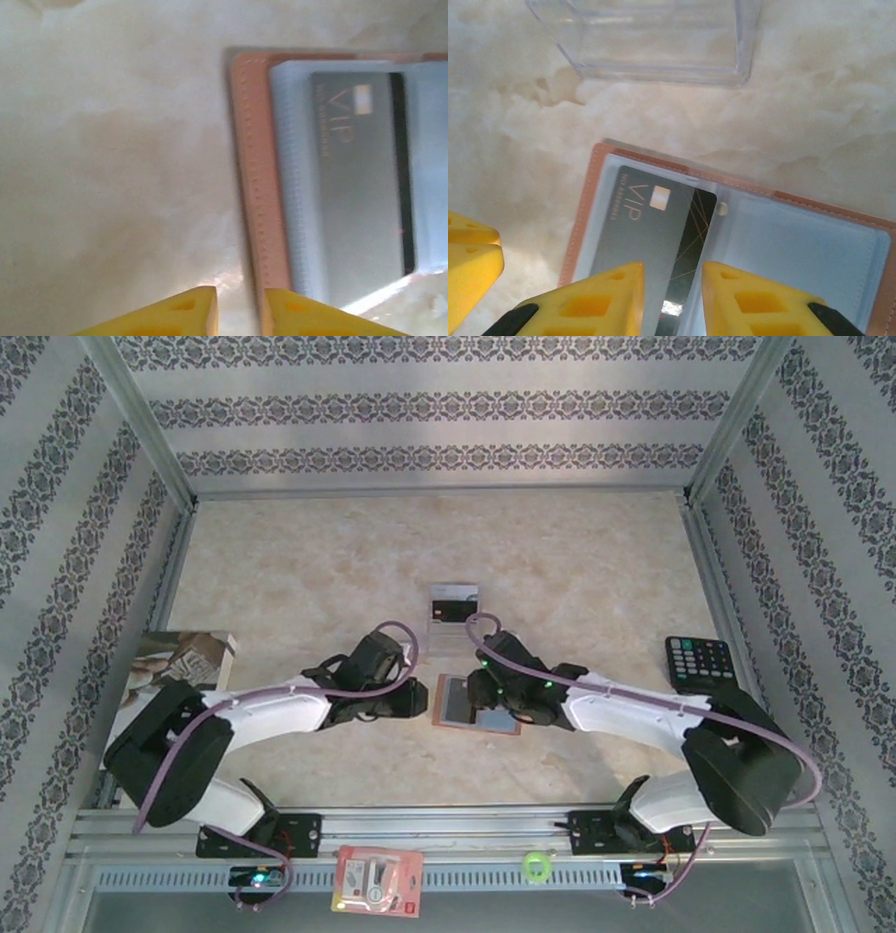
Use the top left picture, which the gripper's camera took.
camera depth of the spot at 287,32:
13.5 centimeters
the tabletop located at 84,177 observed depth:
10.4 centimeters
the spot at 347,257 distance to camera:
13.6 centimeters
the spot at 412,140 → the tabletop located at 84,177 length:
13.1 centimeters
